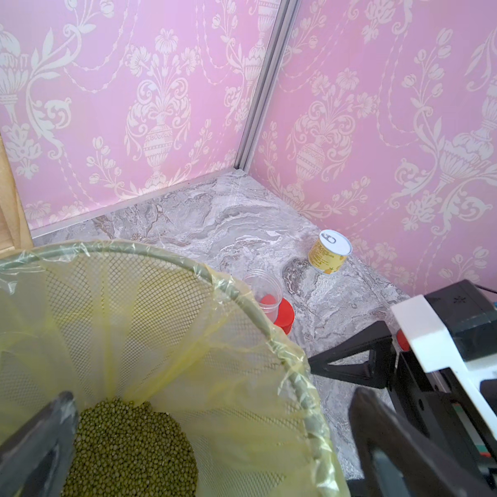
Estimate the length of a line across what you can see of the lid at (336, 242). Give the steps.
Actual span ≈ 7.5 cm
Edges: (320, 233), (351, 251)
Span in pixels = √((351 − 320)² + (251 − 233)²) = 36 px
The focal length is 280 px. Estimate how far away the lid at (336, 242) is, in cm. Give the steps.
Depth = focal length × actual span / span in pixels = 280 × 7.5 / 36 = 58.3 cm
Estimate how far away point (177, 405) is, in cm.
28.9
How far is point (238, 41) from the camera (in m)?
0.64
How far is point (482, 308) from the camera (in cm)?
14.9
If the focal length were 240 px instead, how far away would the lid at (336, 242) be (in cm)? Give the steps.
Depth = focal length × actual span / span in pixels = 240 × 7.5 / 36 = 50.0 cm
